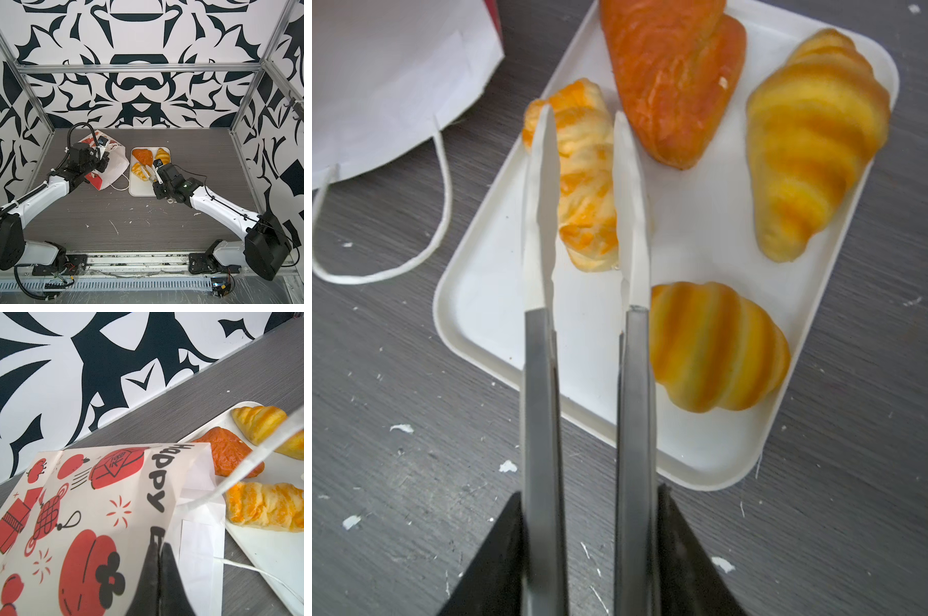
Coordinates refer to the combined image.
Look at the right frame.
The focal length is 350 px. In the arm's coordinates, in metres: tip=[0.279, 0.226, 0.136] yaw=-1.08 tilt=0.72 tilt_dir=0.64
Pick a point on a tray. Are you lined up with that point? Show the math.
Tray: pixel (488, 298)
Spot straight below the gripper: (615, 448)
Gap right in the image ≈ -0.085 m
Gap up in the image ≈ 0.092 m
Image right, in the arm's axes = (cos(yaw), sin(yaw)) = (cos(-1.08), sin(-1.08)) = (0.471, -0.882)
Image up, in the arm's axes = (-sin(yaw), cos(yaw)) = (0.882, 0.471)
Move = gap right × image right + gap up × image up = -0.085 × (0.471, -0.882) + 0.092 × (0.882, 0.471) = (0.041, 0.118) m
Target = tip + move = (0.279, 0.226) + (0.041, 0.118) = (0.320, 0.344) m
Distance to move = √(0.041² + 0.118²) = 0.125 m
Lined up (within 0.02 m)? 0.125 ≥ 0.02, so no
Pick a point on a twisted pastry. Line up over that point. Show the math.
Twisted pastry: pixel (585, 181)
Spot straight below the gripper: (615, 448)
Gap right in the image ≈ -0.011 m
Gap up in the image ≈ 0.141 m
Image right, in the arm's axes = (cos(yaw), sin(yaw)) = (cos(-1.08), sin(-1.08)) = (0.471, -0.882)
Image up, in the arm's axes = (-sin(yaw), cos(yaw)) = (0.882, 0.471)
Move = gap right × image right + gap up × image up = -0.011 × (0.471, -0.882) + 0.141 × (0.882, 0.471) = (0.119, 0.076) m
Target = tip + move = (0.279, 0.226) + (0.119, 0.076) = (0.398, 0.302) m
Distance to move = √(0.119² + 0.076²) = 0.141 m
Lined up before the move (within 0.02 m)? 0.141 ≥ 0.02, so no
